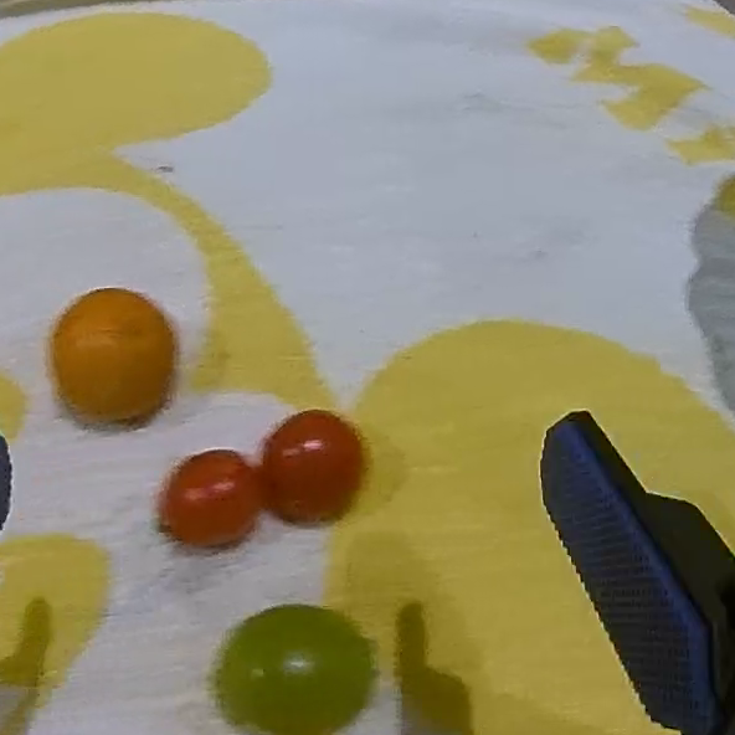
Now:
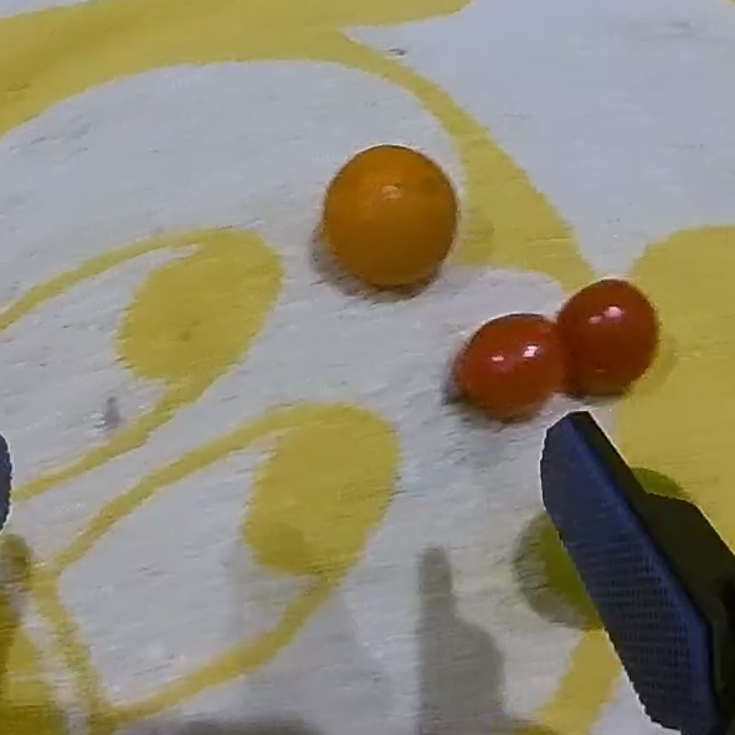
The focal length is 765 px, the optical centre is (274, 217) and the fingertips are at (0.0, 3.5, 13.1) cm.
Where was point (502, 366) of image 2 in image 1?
[197, 502]
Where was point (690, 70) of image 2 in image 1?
[479, 148]
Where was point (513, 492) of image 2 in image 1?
[216, 614]
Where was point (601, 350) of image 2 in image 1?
[299, 482]
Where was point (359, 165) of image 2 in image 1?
[75, 312]
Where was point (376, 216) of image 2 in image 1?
[88, 361]
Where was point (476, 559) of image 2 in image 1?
[176, 677]
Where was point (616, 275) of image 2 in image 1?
[333, 399]
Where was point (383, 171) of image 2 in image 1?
[91, 318]
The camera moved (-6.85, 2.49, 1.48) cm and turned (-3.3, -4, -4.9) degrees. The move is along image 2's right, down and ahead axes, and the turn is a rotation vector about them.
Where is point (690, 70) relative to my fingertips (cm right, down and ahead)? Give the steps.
Same point in image 1: (479, 148)
Lens distortion: too large to triangulate
Depth by eye ≈ 29.2 cm
Right of the camera ≈ 18.1 cm
Down from the camera ≈ -6.4 cm
Offset = (right, down, depth) - fingertips = (18.1, -6.4, 29.2) - (0.0, 3.5, 13.1) = (18.1, -9.9, 16.1) cm
Between the fingers? no
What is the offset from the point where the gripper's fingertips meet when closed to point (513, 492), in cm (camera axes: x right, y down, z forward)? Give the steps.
Same point in image 1: (216, 614)
Lens distortion: too large to triangulate
Depth by eye ≈ 17.0 cm
Right of the camera ≈ 5.8 cm
Down from the camera ≈ 6.6 cm
Offset = (right, down, depth) - fingertips = (5.8, 6.6, 17.0) - (0.0, 3.5, 13.1) = (5.8, 3.1, 3.9) cm
Between the fingers? no
